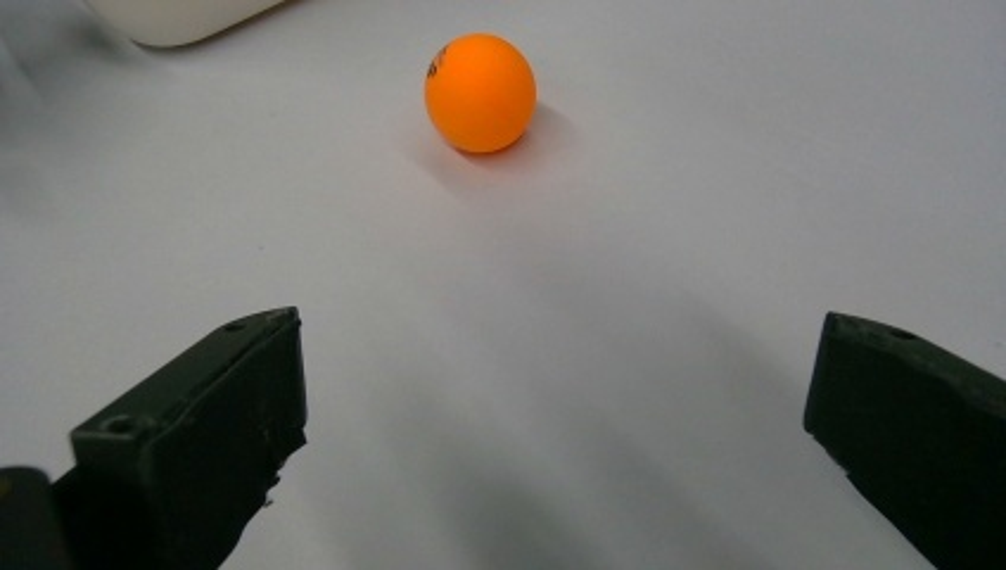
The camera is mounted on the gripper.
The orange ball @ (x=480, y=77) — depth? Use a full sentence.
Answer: The orange ball @ (x=480, y=77) lies at roughly 17.0 centimeters from the camera.
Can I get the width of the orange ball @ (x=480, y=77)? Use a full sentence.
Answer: The orange ball @ (x=480, y=77) has a width of 3.8 centimeters.
